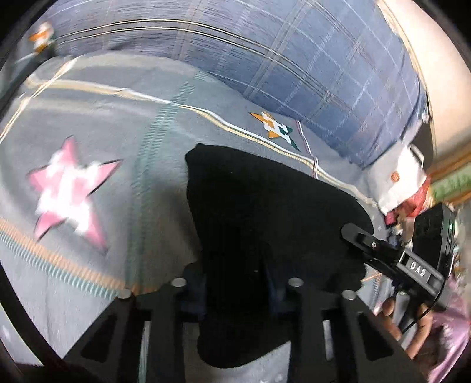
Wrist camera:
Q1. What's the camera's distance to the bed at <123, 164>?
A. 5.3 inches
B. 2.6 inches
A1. A. 5.3 inches

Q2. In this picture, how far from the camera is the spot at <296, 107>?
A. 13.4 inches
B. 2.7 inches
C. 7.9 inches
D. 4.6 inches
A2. A. 13.4 inches

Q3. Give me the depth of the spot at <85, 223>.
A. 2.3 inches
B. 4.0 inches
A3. B. 4.0 inches

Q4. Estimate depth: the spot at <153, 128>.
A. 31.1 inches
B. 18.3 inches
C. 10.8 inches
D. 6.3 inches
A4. D. 6.3 inches

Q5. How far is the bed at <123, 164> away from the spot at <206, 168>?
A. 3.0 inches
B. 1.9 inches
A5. A. 3.0 inches

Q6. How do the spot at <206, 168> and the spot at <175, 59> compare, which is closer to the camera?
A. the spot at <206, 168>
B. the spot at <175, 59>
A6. A. the spot at <206, 168>

